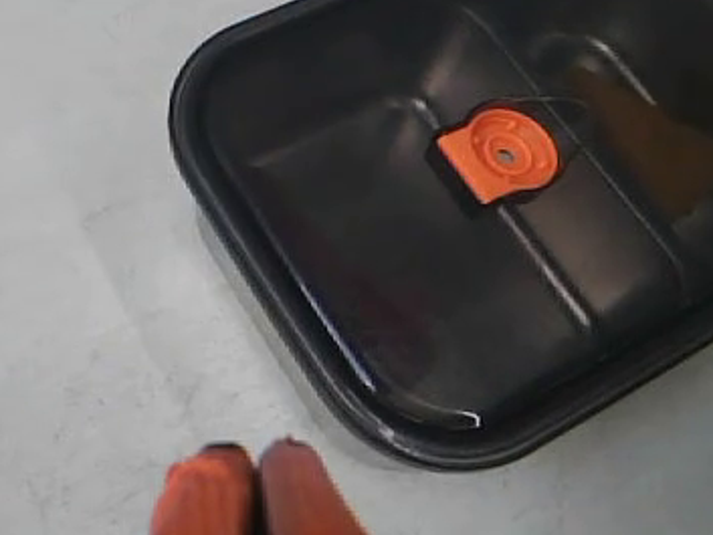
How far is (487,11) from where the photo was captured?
1.166ft

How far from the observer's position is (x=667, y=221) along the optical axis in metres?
0.344

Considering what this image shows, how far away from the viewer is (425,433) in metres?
0.252

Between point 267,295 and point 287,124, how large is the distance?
0.086 m

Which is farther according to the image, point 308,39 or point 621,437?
point 621,437

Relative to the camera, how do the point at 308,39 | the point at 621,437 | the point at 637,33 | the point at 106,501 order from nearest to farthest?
1. the point at 106,501
2. the point at 308,39
3. the point at 621,437
4. the point at 637,33

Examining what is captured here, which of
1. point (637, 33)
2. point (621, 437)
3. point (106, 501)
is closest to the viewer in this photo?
point (106, 501)

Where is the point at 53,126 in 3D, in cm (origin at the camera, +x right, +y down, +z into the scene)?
(-11.0, -5.1, 35.2)

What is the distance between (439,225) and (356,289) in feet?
0.138

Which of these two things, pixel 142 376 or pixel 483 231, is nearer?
pixel 142 376

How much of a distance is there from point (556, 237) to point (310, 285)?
113mm

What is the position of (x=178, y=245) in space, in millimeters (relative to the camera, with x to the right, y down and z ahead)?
(-62, -8, 343)

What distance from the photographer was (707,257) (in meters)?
0.334

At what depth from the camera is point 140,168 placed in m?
0.352

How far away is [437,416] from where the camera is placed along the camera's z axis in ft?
0.856

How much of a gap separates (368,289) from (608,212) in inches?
3.28

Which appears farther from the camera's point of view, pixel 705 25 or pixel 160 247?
pixel 705 25

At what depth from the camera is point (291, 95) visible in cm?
32.5

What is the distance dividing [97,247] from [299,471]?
0.801 feet

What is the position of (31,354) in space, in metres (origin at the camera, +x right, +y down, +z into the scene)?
(-0.105, 0.028, 0.313)

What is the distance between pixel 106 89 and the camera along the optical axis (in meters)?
0.363

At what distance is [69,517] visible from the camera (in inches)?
11.61

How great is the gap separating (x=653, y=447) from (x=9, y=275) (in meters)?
0.225
